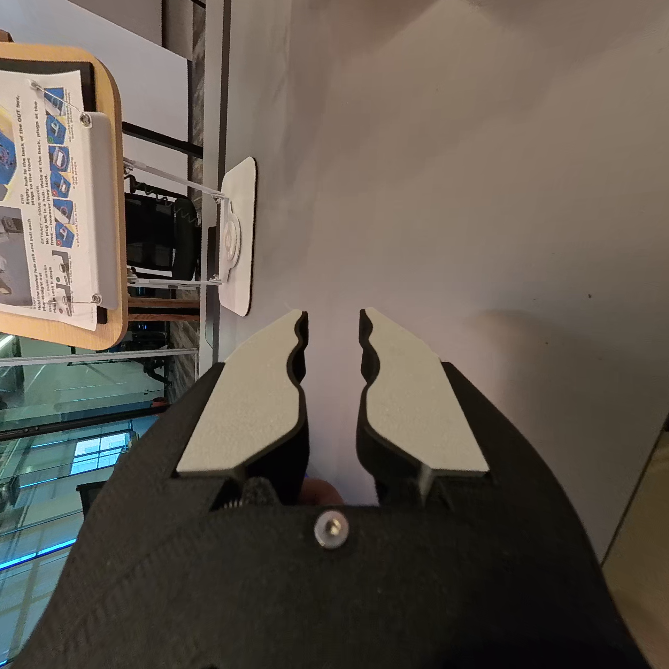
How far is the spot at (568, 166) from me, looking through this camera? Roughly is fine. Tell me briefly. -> Depth: 12 cm.
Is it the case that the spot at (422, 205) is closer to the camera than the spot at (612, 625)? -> no
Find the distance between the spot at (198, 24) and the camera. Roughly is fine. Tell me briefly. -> Somewhere near 346 cm.
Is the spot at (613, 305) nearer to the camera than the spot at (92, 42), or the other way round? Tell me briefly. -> It's the spot at (613, 305).
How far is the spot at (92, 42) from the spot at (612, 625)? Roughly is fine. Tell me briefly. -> I'd say 538 cm.
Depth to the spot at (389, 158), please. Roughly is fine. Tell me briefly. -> Approximately 19 cm.
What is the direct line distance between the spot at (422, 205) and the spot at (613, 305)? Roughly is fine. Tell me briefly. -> Close to 11 cm.
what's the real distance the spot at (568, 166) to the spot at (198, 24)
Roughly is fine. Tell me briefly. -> About 533 cm.
